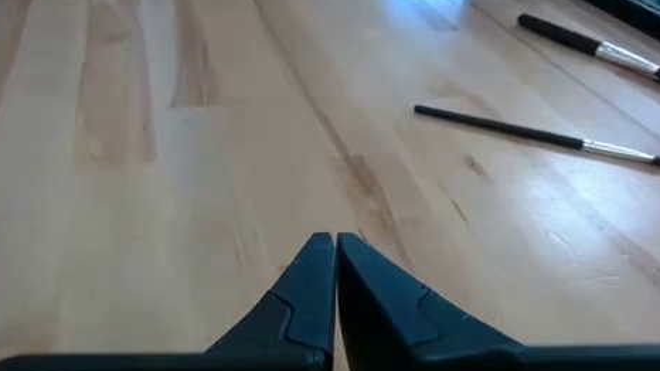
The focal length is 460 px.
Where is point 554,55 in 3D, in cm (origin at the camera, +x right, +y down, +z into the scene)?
(18.3, -10.6, 38.7)

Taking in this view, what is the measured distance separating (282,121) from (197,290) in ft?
0.412

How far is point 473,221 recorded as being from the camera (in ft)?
0.770

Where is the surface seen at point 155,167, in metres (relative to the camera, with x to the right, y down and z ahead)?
(-0.091, -0.009, 0.234)

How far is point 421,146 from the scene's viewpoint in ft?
0.904

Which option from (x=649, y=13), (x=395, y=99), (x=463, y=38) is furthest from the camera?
(x=649, y=13)

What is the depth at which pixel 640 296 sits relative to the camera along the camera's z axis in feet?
0.698

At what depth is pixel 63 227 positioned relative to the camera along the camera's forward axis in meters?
0.198

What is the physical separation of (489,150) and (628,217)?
0.078 metres

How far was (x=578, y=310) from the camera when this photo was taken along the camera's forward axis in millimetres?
203

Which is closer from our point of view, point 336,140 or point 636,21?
point 336,140

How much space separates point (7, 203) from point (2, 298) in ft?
0.177

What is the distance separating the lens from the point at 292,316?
6.7 centimetres

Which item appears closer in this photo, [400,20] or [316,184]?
[316,184]

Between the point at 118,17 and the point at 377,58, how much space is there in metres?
0.207

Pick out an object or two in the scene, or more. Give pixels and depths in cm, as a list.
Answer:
- slim brush (538, 133): 29.3 cm

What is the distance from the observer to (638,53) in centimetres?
41.0

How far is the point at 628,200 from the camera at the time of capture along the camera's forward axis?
0.860 feet
